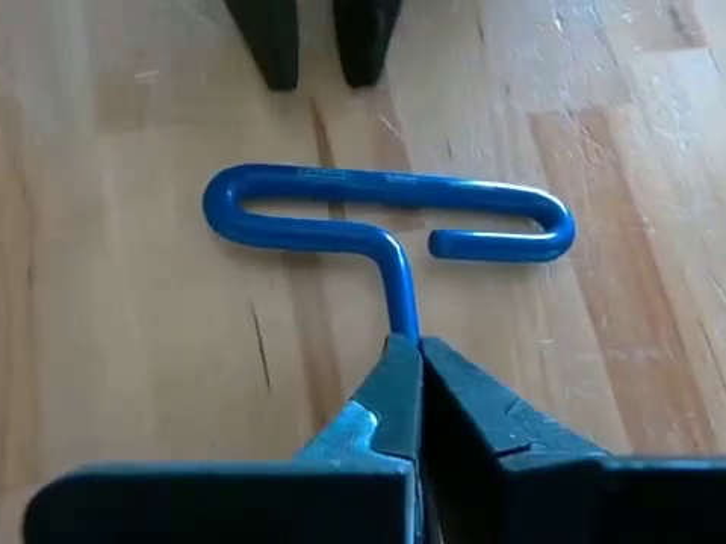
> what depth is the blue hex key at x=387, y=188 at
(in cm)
14.1 cm
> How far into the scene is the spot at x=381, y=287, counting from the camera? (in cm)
13.7 cm
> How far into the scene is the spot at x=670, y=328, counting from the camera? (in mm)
149 mm
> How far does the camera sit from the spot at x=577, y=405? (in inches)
5.4 in
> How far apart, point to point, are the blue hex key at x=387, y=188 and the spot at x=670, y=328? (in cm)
9.8 cm
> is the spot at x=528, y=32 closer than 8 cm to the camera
no
